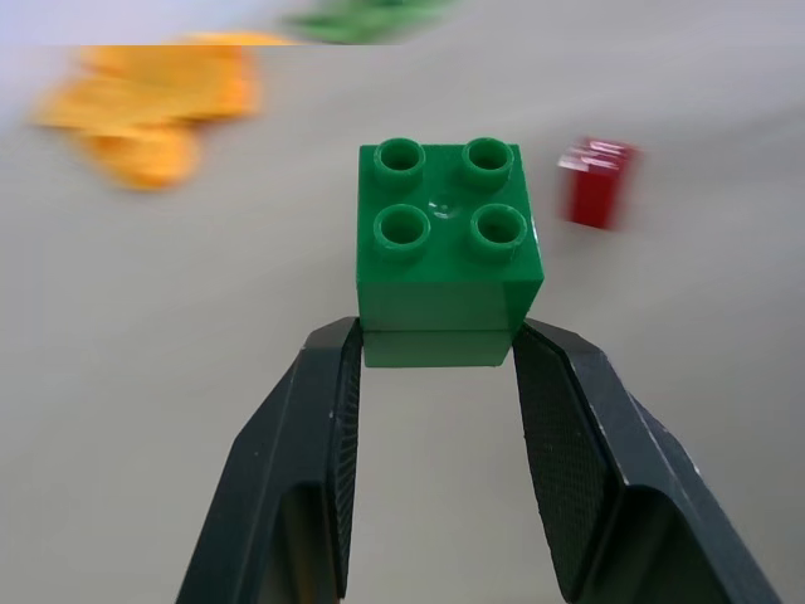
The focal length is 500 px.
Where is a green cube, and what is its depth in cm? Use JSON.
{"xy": [448, 251], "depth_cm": 8.7}
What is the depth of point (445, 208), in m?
0.092
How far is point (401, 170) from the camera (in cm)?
9.1
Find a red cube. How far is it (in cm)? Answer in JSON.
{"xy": [596, 164], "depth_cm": 26.1}
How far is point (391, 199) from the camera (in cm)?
9.4
